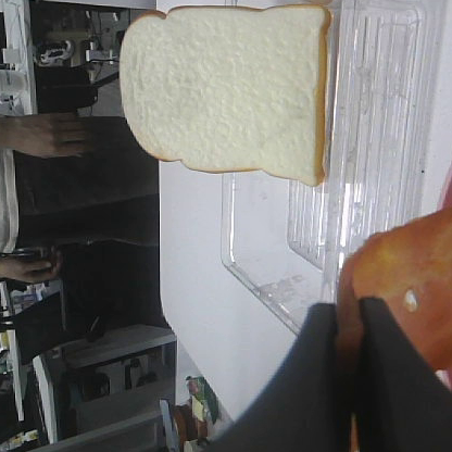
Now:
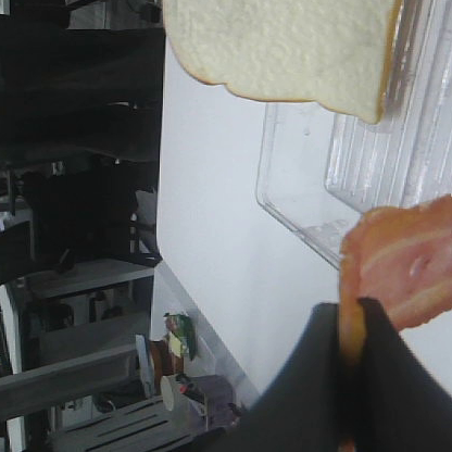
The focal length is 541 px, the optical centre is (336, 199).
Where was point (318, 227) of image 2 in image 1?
[275, 284]
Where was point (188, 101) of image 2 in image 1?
[178, 172]
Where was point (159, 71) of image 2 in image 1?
hidden
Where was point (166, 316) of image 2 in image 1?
[188, 380]
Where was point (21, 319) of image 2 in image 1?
[56, 390]
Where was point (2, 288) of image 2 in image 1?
[38, 359]
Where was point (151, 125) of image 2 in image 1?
hidden
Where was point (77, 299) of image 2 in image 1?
[112, 367]
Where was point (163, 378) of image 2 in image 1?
[186, 443]
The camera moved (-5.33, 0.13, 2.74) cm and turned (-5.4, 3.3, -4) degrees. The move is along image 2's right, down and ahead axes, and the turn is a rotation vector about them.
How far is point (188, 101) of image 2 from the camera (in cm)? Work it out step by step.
Match in image 1: (178, 172)
Lens distortion: small
Without the rotation = (178, 172) rotated by (5.4, -3.3, 4) degrees = (146, 107)
Parallax in x = 146 - 188 = -42 px
Pixels from centre = 146 - 336 = -190 px
Depth = (focal length * move right - pixels from centre * move ahead) / parallax = (541 * (-5.33) - (-190) * 2.74) / (-42) = (-2883.53 - (-520.6)) / (-42) = -2362.93 / (-42) = 56.3 cm
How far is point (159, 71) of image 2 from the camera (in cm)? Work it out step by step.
Match in image 1: hidden, so can't triangulate
Depth by eye ≈ 124.5 cm
